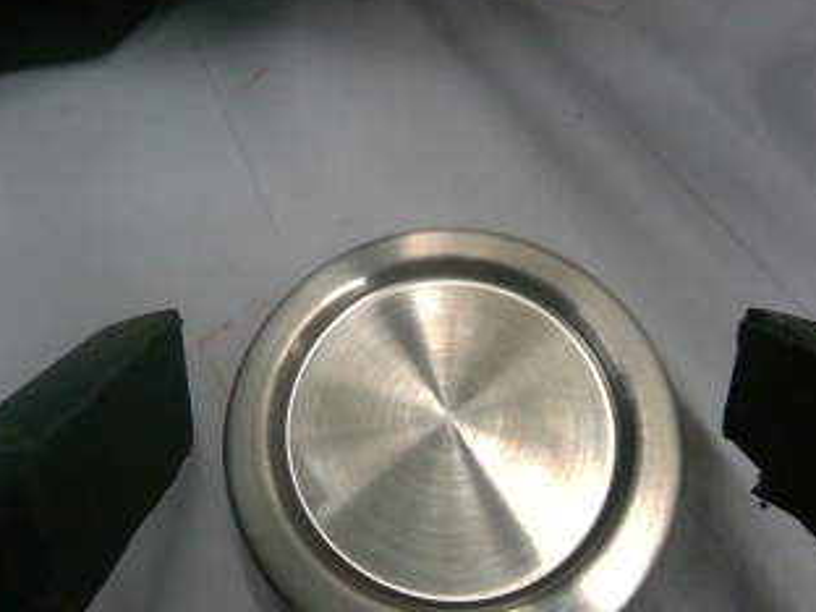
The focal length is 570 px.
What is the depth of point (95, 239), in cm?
13.4
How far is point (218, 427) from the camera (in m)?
0.109
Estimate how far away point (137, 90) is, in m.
0.159
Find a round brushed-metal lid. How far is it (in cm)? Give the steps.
Location: (453, 456)
Edge pixels: (228, 419), (676, 419)
Size in pixels = 676 − 228 = 448 px
Real size ≈ 7.1 cm
Depth = focal length × real size ÷ size in pixels = 570 × 7.1 ÷ 448 = 9.0 cm
